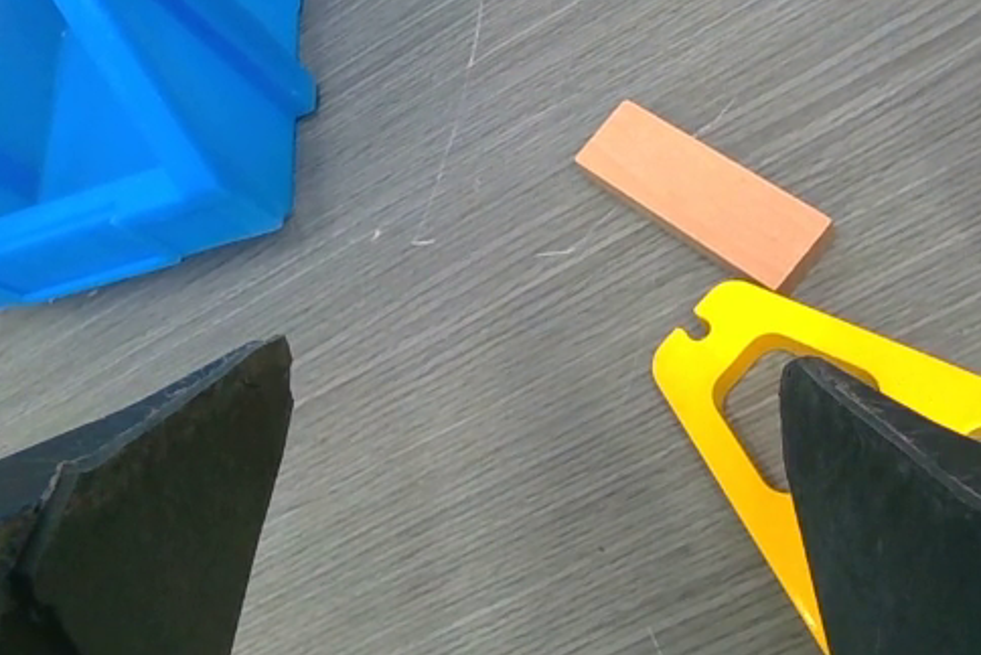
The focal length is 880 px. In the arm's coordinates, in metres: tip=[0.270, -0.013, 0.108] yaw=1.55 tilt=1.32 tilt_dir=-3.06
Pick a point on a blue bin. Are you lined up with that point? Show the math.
Blue bin: at (9, 98)
Where the gripper would land if it went straight down: (675, 477)
Error right in the picture ≈ -0.267 m
Error up in the picture ≈ 0.166 m
Picture right, in the arm's axes = (cos(yaw), sin(yaw)) = (cos(1.55), sin(1.55)) = (0.021, 1.000)
Picture up, in the arm's axes = (-sin(yaw), cos(yaw)) = (-1.000, 0.021)
Move = error right · picture right + error up · picture up = -0.267 · (0.021, 1.000) + 0.166 · (-1.000, 0.021) = (-0.172, -0.264) m
New position = tip + move = (0.270, -0.013) + (-0.172, -0.264) = (0.098, -0.277) m
Distance to move = √((-0.172)² + (-0.264)²) = 0.315 m
Lined up (within 0.02 m)? 0.315 ≥ 0.02, so no
